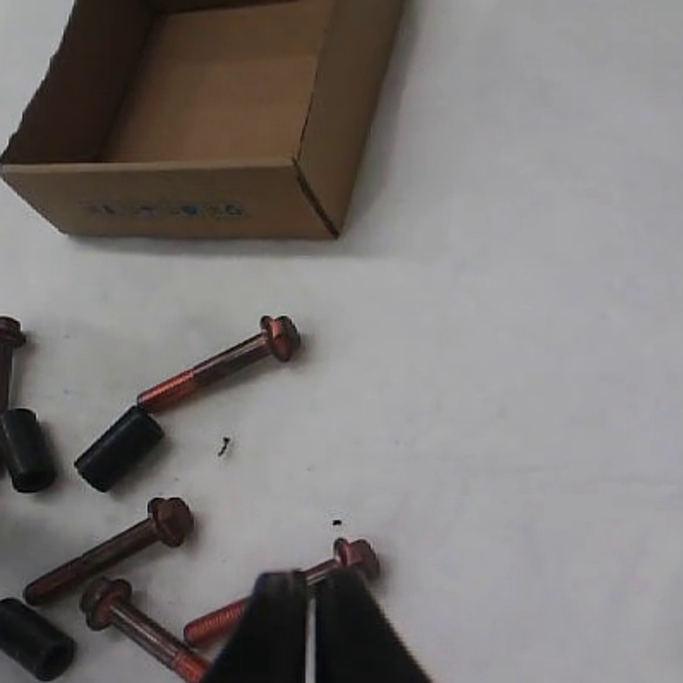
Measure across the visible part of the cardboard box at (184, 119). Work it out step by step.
True size ≈ 16.3 cm
Endpoints: (23, 119), (371, 119)
Apparent size = 371 − 23 = 348 px
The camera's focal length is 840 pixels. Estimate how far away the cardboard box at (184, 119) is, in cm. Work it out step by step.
Depth = focal length × true size ÷ apparent size = 840 × 16.3 ÷ 348 = 39.3 cm
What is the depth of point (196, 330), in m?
0.36
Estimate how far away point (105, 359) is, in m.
0.37
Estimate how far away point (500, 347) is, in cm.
30.7
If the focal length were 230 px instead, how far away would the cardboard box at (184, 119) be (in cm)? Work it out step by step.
Depth = focal length × true size ÷ apparent size = 230 × 16.3 ÷ 348 = 10.8 cm
